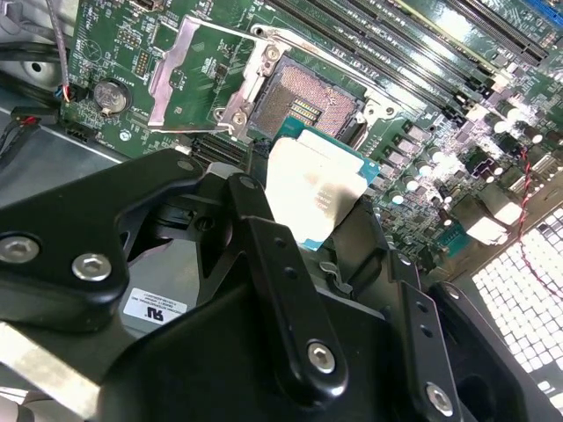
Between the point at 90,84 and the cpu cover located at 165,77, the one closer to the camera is the cpu cover located at 165,77.
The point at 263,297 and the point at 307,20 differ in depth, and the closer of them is the point at 263,297.
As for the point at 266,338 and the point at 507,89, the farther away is the point at 507,89.
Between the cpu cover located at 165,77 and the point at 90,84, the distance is 91 millimetres.
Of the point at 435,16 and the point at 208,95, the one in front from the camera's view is the point at 435,16.
